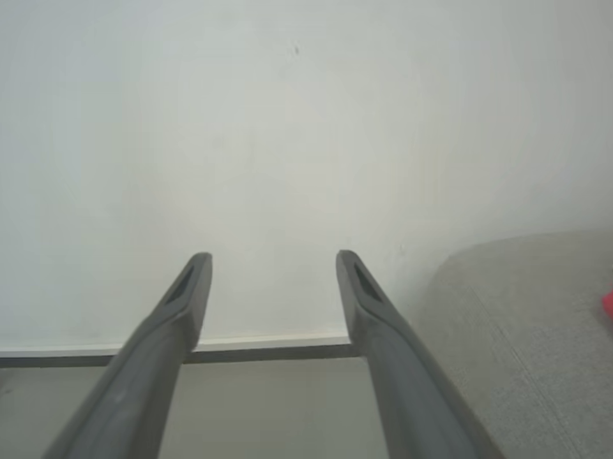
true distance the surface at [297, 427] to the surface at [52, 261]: 0.572 m
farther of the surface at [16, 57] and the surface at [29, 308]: the surface at [29, 308]
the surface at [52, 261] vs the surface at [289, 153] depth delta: 0.089 m
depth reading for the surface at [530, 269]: 0.342 m
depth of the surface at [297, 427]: 0.533 m
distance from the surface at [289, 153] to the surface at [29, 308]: 0.664 m
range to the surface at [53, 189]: 0.509 m
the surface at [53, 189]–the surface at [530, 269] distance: 0.707 m
